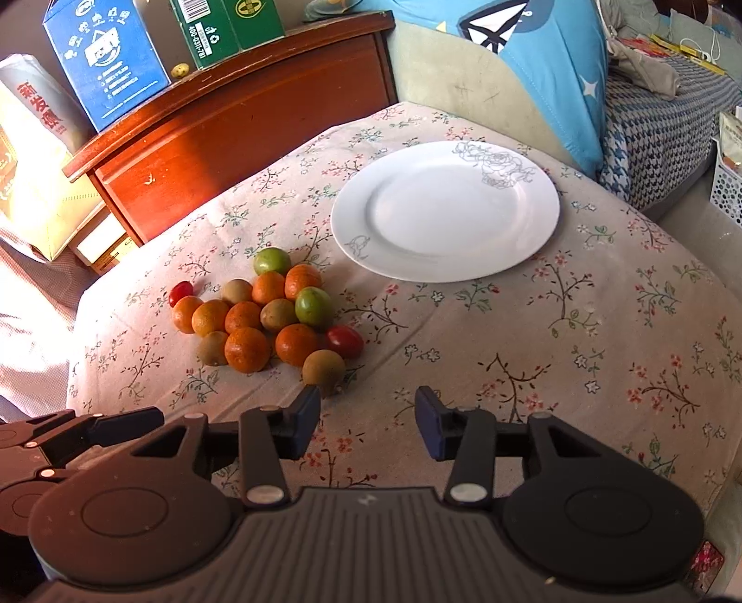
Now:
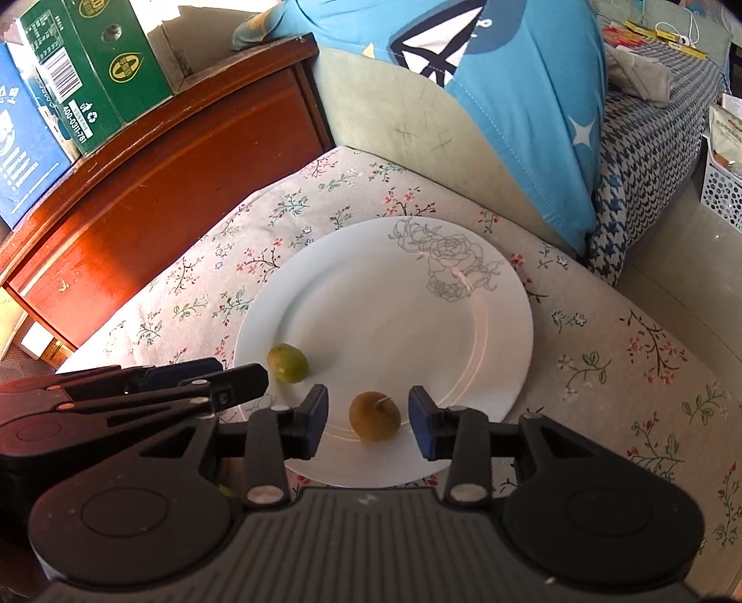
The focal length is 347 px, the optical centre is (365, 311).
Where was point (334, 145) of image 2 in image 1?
[399, 101]
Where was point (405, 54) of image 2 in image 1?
[470, 30]
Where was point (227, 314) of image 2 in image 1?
[316, 200]
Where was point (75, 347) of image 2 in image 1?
[142, 242]
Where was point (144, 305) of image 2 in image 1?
[228, 201]
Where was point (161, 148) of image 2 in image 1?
[264, 76]
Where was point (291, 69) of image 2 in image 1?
[373, 36]
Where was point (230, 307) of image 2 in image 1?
[318, 195]
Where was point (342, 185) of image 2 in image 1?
[410, 125]
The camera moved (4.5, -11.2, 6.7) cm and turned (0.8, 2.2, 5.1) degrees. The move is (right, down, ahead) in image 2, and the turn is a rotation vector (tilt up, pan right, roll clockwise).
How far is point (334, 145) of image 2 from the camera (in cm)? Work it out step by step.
Match in image 1: (399, 101)
Lens distortion: too large to triangulate
Depth ≈ 42.2 cm
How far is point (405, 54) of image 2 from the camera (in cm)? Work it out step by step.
Match in image 1: (470, 30)
Lens distortion: too large to triangulate
Depth ≈ 21.1 cm
